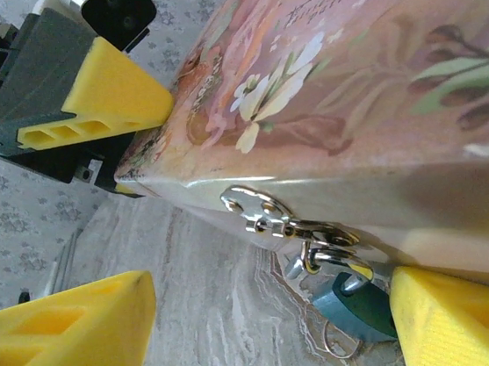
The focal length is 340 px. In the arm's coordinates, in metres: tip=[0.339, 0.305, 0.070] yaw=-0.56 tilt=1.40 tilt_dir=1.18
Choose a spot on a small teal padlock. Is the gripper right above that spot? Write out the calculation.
Small teal padlock: at (360, 305)
Going straight down, the gripper lands at: (340, 320)
Offset right in the image ≈ 0.008 m
Offset up in the image ≈ 0.003 m
Image right, in the arm's axes = (cos(yaw), sin(yaw)) = (cos(-0.56), sin(-0.56)) = (0.847, -0.531)
Image up, in the arm's axes = (-sin(yaw), cos(yaw)) = (0.531, 0.847)
Move = offset right × image right + offset up × image up = 0.008 × (0.847, -0.531) + 0.003 × (0.531, 0.847) = (0.008, -0.002) m
Target = tip + move = (0.339, 0.305) + (0.008, -0.002) = (0.347, 0.303) m
Distance to move = √(0.008² + (-0.002)²) = 0.008 m
Lined up (within 0.02 m)? 0.008 < 0.02, so yes
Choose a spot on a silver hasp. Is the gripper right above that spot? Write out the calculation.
Silver hasp: at (272, 208)
Going straight down, the gripper lands at: (340, 320)
Offset right in the image ≈ 0.022 m, after correcting for the viewing angle (in raw pixels, the point is left of the landing spot)
Offset up in the image ≈ 0.001 m
Image right, in the arm's axes = (cos(yaw), sin(yaw)) = (cos(-0.56), sin(-0.56)) = (0.847, -0.531)
Image up, in the arm's axes = (-sin(yaw), cos(yaw)) = (0.531, 0.847)
Move = offset right × image right + offset up × image up = 0.022 × (0.847, -0.531) + 0.001 × (0.531, 0.847) = (0.019, -0.011) m
Target = tip + move = (0.339, 0.305) + (0.019, -0.011) = (0.358, 0.294) m
Distance to move = √(0.019² + (-0.011)²) = 0.022 m
Lined up (within 0.02 m)? 0.022 ≥ 0.02, so no
